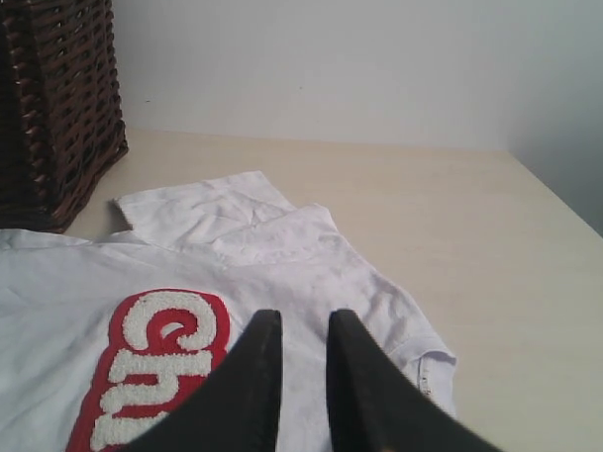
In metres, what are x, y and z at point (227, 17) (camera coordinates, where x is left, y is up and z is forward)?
(0.086, 0.243, 0.563)

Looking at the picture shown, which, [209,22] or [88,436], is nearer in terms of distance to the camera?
[88,436]

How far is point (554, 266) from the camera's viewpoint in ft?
1.539

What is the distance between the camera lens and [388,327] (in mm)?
373

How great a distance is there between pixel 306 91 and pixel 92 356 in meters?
0.420

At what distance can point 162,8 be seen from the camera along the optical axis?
0.555m

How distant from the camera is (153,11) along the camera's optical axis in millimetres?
557

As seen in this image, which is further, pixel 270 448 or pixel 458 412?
pixel 458 412

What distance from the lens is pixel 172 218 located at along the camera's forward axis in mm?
460

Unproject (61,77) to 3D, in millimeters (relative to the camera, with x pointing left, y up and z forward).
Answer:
(194, 120, 395)

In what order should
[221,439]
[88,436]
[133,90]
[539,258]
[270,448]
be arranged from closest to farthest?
[221,439]
[270,448]
[88,436]
[539,258]
[133,90]

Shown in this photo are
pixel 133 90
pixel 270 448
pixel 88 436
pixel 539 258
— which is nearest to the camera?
pixel 270 448

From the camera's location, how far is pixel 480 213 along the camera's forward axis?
54.3 cm

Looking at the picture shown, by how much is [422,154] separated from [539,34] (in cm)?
19.8

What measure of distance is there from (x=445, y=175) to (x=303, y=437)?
0.417 m

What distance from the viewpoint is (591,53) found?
60.3 cm

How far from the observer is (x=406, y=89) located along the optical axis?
2.045 ft

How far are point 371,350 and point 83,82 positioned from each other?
42.9cm

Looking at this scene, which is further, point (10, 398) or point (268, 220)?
point (268, 220)

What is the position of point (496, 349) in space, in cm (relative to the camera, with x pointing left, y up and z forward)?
(-14.5, -9.2, 36.9)

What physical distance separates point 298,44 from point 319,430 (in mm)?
448

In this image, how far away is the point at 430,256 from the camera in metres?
0.461

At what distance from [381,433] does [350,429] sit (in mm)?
17
